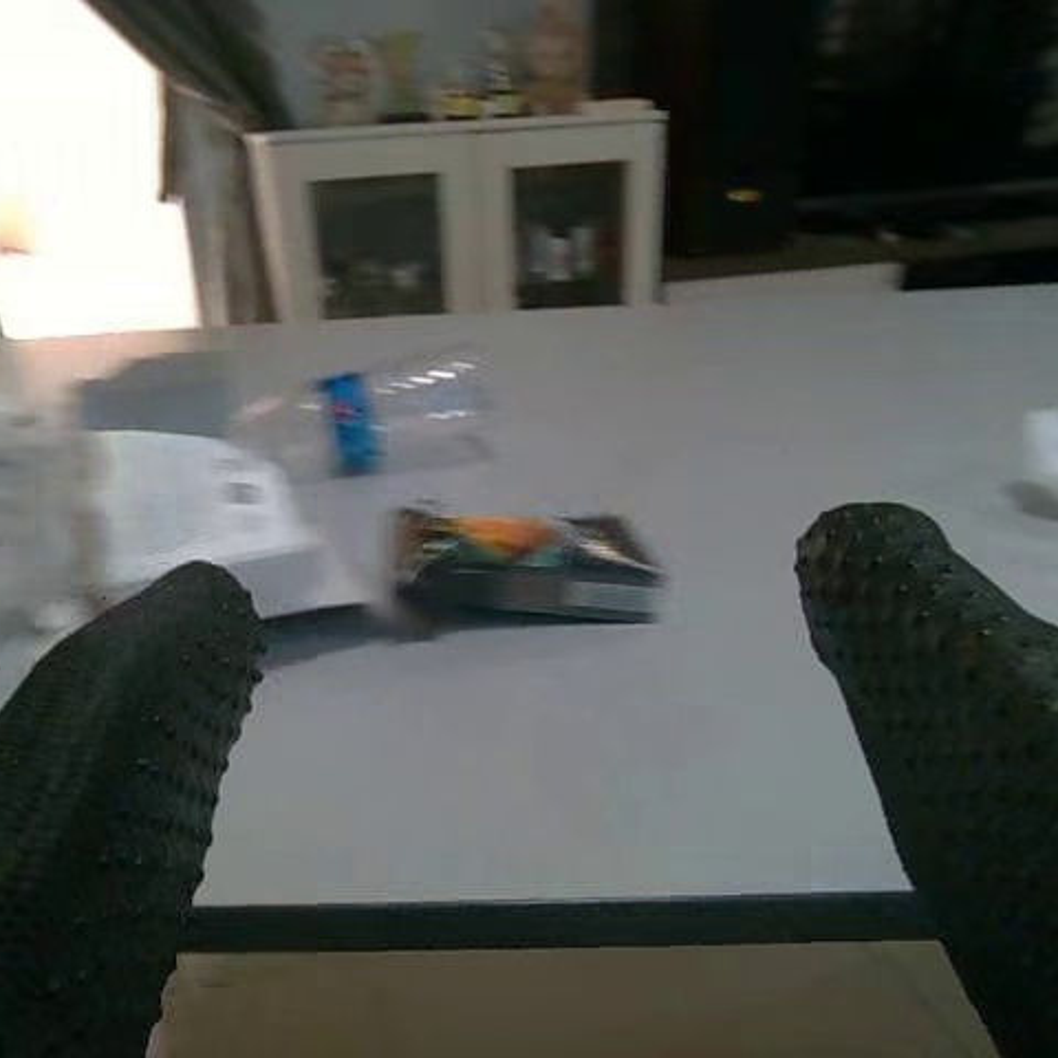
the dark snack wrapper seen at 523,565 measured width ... 3.5 cm
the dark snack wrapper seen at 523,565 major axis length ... 9.4 cm
